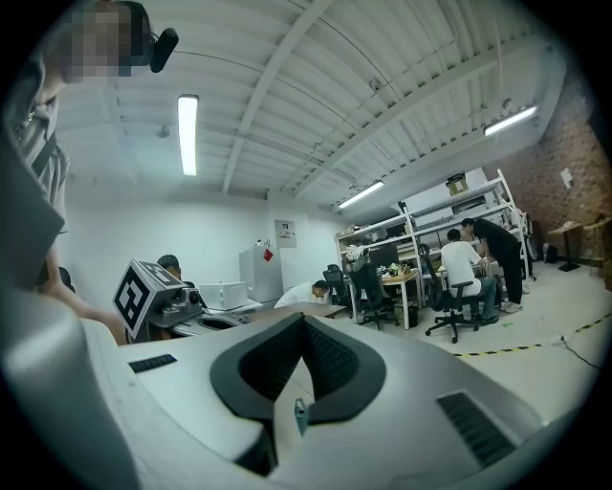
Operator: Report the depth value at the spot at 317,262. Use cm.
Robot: 325.7cm
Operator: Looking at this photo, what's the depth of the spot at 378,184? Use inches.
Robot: 96.0in
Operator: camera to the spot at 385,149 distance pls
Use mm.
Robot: 2096mm
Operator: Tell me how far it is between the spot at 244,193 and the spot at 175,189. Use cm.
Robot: 131.5cm
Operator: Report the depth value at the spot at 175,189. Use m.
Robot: 1.977m
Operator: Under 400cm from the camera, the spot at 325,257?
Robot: yep
